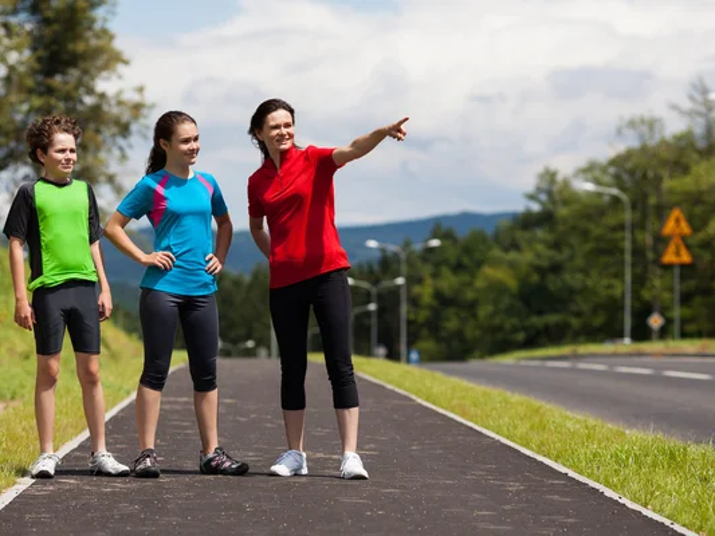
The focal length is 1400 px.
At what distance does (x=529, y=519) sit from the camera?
22.0ft

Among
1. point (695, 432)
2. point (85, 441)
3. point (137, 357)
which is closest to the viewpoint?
point (85, 441)

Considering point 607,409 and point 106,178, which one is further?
point 106,178

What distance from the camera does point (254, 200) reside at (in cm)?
813

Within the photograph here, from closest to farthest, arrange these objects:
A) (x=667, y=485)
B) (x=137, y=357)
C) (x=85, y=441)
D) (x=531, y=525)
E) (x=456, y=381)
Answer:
(x=531, y=525)
(x=667, y=485)
(x=85, y=441)
(x=456, y=381)
(x=137, y=357)

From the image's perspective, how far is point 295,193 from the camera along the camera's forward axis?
7.95 m

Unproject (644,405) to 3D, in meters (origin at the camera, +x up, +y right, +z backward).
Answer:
(-1.70, 3.56, -17.38)

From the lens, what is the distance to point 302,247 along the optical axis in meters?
7.98

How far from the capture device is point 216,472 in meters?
8.29

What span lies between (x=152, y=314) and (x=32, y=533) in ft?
7.18

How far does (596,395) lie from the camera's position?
19451mm

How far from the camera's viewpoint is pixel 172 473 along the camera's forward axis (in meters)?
8.32

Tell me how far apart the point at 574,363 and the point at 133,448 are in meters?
23.0

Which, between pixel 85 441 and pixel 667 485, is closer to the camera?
pixel 667 485

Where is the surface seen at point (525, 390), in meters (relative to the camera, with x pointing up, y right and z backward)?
(-1.87, 2.56, -21.39)

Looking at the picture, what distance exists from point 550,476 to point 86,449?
3199 millimetres

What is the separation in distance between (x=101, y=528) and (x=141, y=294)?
2145 mm

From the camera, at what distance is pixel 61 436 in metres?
10.2

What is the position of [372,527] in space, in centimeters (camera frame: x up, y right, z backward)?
(-118, 7, -636)

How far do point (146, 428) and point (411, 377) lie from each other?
45.3 ft

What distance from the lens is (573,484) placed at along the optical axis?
8.07 meters

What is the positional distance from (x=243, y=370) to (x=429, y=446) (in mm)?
13702

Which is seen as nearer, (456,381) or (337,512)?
(337,512)
